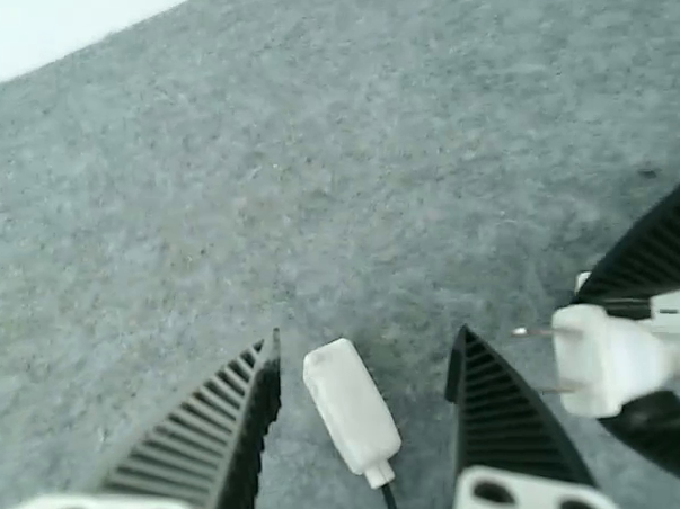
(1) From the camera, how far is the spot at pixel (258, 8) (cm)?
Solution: 36.3
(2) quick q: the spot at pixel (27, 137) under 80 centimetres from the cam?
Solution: yes
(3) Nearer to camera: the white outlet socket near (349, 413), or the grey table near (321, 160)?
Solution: white outlet socket
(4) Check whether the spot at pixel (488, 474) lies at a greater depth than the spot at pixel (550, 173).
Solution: no
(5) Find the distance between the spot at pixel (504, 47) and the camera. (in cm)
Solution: 29.2
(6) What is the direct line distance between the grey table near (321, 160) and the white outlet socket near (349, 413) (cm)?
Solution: 14.8
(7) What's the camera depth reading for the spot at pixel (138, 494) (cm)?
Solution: 7.6
